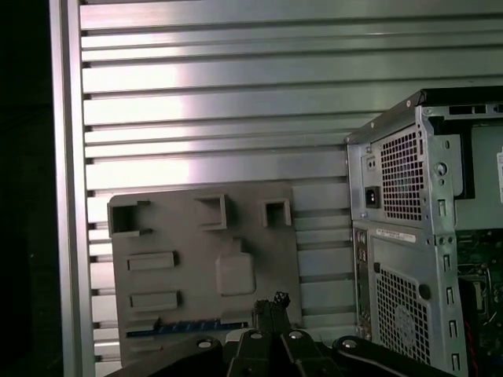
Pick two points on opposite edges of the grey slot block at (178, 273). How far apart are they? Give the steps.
Real span ≈ 21.7 cm
Edge pixels: (115, 279), (297, 263)
Span in pixels = sqrt((297 - 115)^2 + (279 - 263)^2) = 183 px
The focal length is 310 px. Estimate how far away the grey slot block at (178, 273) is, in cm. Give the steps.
Depth = focal length * real span / span in pixels = 310 * 21.7 / 183 = 36.8 cm
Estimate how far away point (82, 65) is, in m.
0.383
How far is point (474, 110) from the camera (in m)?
0.218
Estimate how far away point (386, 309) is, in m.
0.289
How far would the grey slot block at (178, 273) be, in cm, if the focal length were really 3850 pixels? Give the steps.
Depth = focal length * real span / span in pixels = 3850 * 21.7 / 183 = 456.5 cm
